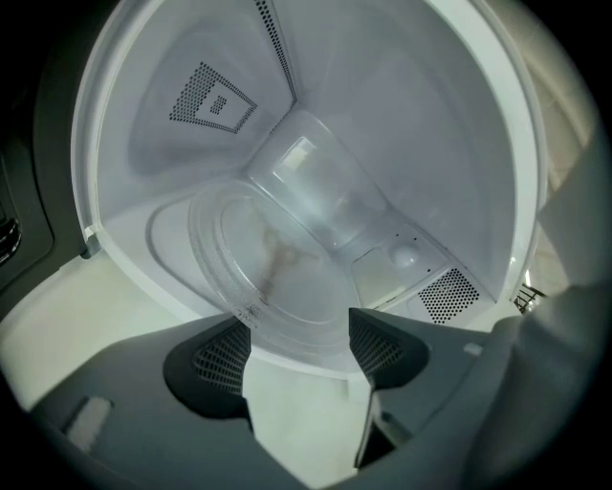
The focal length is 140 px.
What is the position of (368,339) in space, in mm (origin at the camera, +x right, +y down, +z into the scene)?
(35, 51, 65)

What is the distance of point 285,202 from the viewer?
0.29 metres

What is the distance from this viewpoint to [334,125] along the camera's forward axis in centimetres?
19.4

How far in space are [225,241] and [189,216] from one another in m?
0.04

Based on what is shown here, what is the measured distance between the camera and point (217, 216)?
0.503 ft

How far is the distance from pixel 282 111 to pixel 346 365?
369 mm

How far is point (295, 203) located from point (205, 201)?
180 mm

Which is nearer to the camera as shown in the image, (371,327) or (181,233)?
(371,327)

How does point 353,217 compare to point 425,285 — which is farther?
point 353,217

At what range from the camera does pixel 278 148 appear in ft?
0.79

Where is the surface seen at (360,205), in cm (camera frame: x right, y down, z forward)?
(11.7, -7.9, 28.0)

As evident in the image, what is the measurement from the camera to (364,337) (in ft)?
0.23

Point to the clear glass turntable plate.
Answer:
[287, 278]

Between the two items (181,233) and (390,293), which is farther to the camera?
(390,293)

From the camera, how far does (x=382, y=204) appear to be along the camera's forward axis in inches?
10.54

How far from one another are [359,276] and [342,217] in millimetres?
129

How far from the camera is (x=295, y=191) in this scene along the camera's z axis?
285mm

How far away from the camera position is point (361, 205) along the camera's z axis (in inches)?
10.99
